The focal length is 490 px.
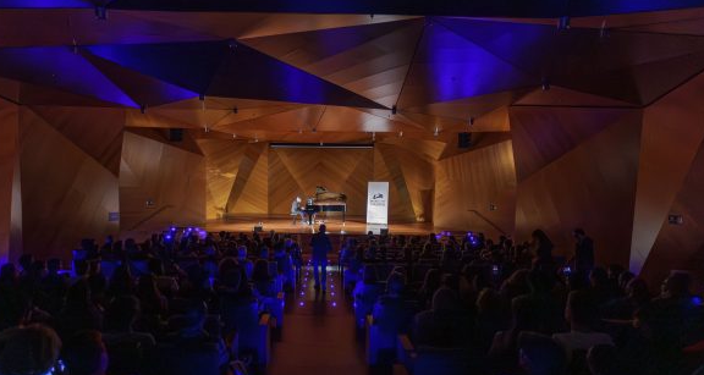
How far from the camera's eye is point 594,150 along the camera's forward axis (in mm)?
11477

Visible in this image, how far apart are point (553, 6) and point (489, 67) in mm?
2881

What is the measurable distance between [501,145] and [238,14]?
1335 cm

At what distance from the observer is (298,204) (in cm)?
2572

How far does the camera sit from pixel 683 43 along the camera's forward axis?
280 inches

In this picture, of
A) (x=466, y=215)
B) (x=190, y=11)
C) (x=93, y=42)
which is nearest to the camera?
(x=190, y=11)

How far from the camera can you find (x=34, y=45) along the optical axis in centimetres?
723

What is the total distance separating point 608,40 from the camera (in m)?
7.16

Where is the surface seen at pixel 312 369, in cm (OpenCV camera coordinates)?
(-50, 228, 600)

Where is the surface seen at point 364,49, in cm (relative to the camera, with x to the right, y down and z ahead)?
(20, -225, 805)

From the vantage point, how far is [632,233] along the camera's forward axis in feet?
33.2

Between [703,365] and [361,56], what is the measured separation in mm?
6540

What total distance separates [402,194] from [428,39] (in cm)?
2137

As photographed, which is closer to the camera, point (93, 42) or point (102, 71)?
point (93, 42)

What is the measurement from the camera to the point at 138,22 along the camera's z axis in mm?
6667

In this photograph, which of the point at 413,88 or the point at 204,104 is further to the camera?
the point at 204,104

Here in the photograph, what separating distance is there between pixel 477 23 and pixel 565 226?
792 cm

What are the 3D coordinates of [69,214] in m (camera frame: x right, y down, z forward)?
(-7.71, 0.73, 12.82)

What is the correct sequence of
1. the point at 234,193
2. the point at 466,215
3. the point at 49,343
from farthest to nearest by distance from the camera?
the point at 234,193, the point at 466,215, the point at 49,343

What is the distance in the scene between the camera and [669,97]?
9.04 meters

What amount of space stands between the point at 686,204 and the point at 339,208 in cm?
1970

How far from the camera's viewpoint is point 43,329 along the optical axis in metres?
2.47

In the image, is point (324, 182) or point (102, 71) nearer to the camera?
point (102, 71)
